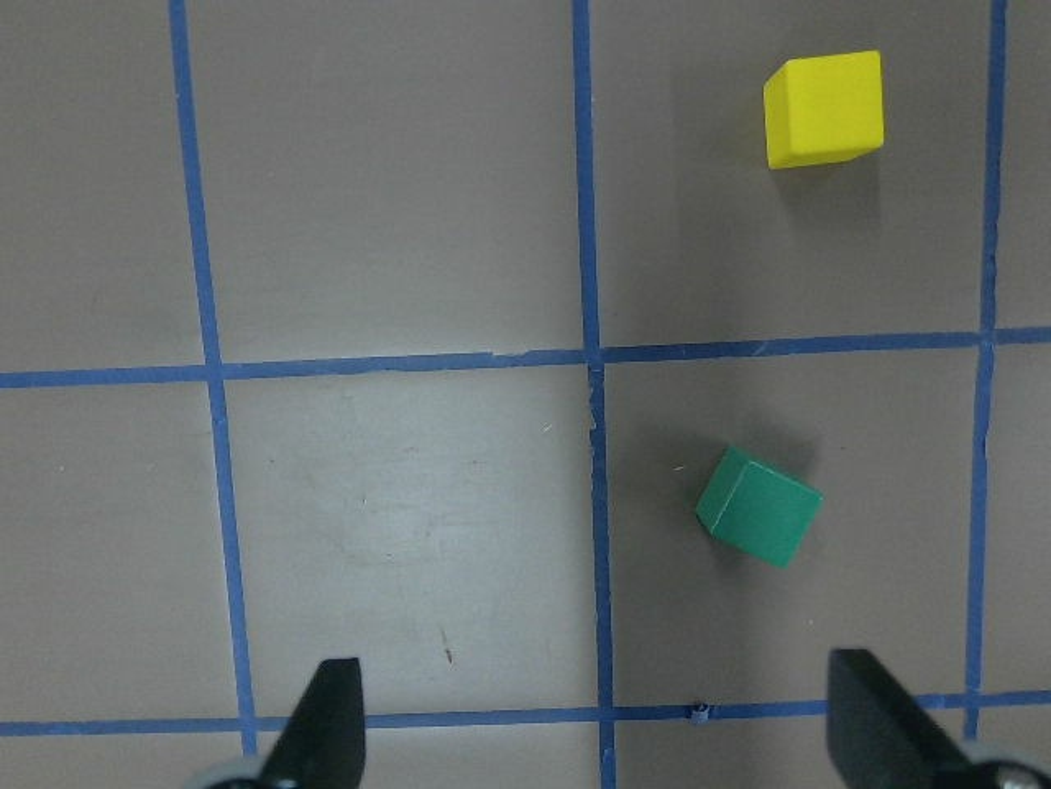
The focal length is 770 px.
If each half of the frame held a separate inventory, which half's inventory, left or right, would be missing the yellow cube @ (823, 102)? Left
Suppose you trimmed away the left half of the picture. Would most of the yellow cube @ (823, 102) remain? Yes
